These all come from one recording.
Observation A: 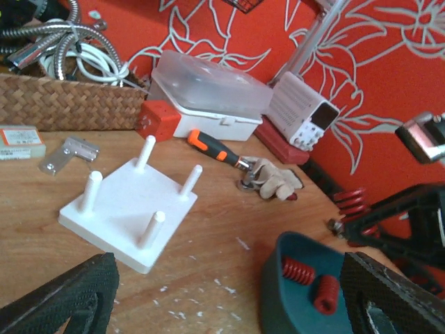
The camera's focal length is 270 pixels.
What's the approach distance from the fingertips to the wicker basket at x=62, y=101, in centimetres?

roughly 30.8 centimeters

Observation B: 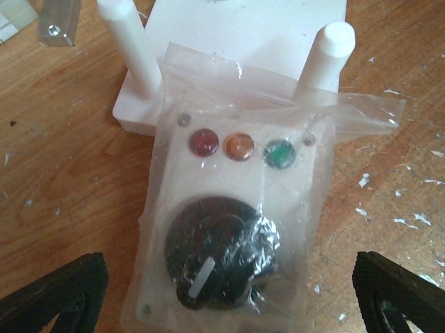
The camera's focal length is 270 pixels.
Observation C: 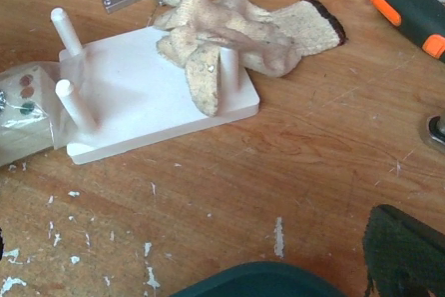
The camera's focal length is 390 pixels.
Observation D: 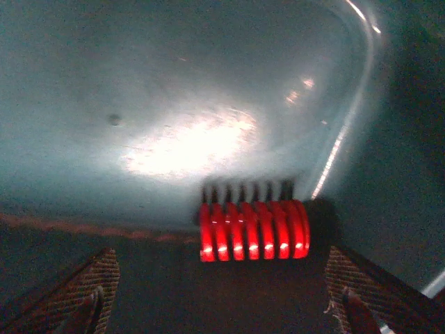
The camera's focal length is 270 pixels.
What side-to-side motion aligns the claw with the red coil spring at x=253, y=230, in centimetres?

1.4 centimeters right

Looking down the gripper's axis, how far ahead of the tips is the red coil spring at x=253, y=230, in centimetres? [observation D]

roughly 2.9 centimeters

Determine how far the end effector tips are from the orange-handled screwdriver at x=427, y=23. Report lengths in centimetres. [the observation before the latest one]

roughly 32.0 centimeters

